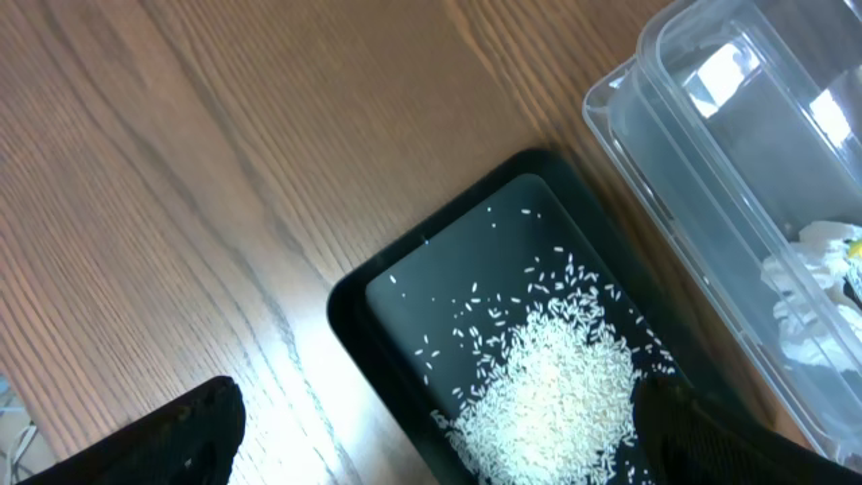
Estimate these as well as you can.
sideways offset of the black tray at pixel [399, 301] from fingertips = Left: 1 inch
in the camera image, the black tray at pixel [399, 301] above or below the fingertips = Above
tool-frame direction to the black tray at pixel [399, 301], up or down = Down
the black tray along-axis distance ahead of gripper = 8 inches
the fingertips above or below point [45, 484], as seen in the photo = Above
